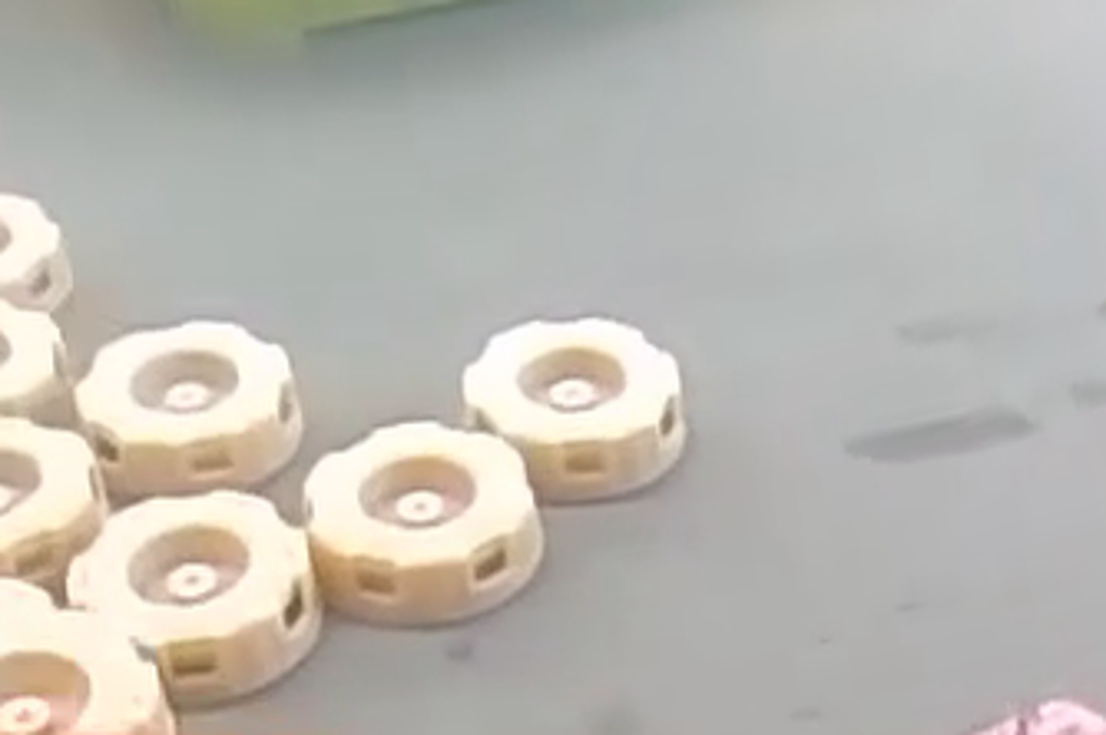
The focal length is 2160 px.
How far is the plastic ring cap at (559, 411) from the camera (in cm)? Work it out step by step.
Edges: (463, 408), (686, 408)
Real span ≈ 6.3 cm
Span in the image = 686 - 463 = 223 px
Distance = focal length · real span / span in the image = 2160 · 6.3 / 223 = 61.0 cm
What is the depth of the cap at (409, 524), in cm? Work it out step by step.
Edges: (303, 527), (544, 527)
Real span ≈ 6.3 cm
Span in the image = 544 - 303 = 241 px
Distance = focal length · real span / span in the image = 2160 · 6.3 / 241 = 56.5 cm
